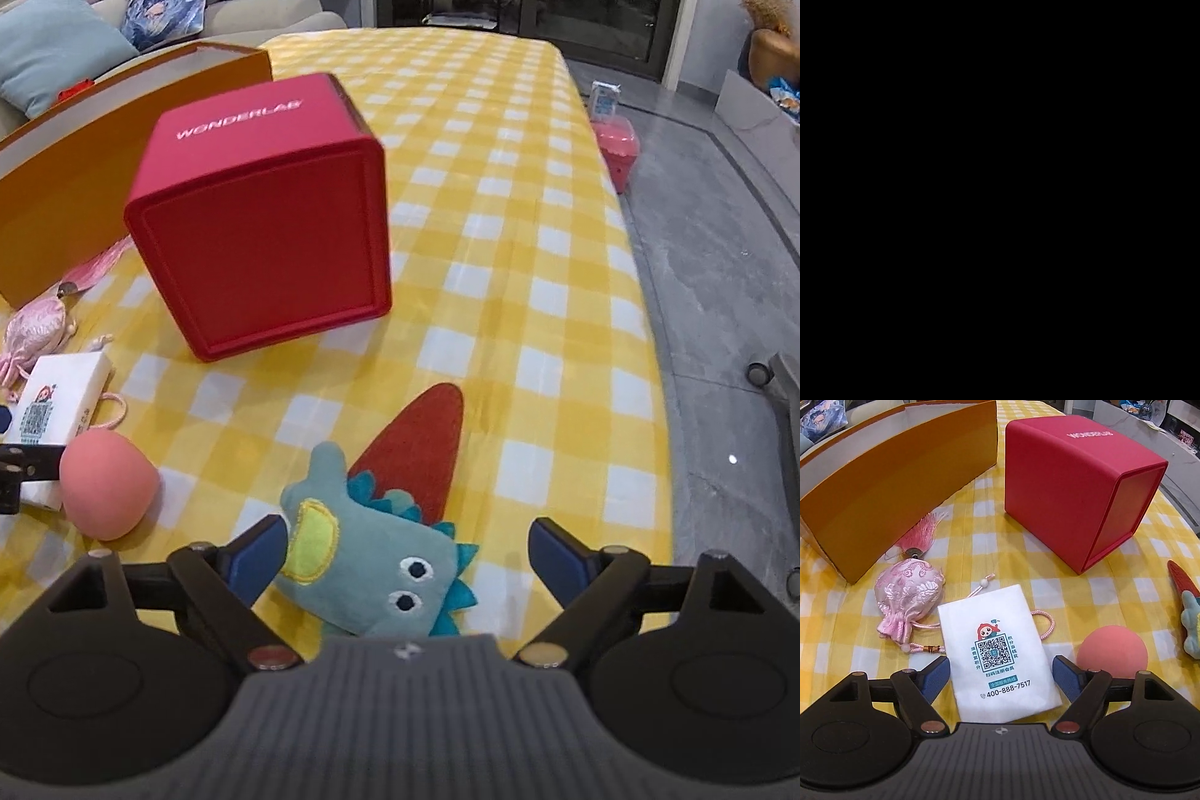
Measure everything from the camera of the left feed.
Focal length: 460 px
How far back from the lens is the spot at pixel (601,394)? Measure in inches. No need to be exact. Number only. 9
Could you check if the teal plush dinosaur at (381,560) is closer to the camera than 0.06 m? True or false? False
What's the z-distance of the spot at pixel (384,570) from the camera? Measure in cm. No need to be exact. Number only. 15
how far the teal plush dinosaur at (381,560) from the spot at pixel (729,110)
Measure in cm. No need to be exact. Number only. 259
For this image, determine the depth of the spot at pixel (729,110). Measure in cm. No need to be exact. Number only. 150
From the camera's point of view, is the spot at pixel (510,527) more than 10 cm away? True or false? True
